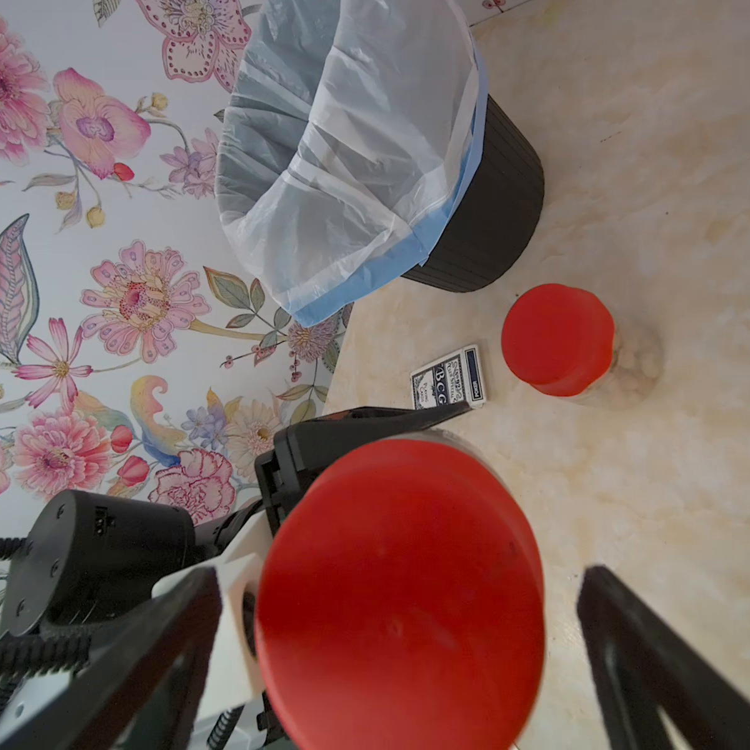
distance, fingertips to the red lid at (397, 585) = 8mm
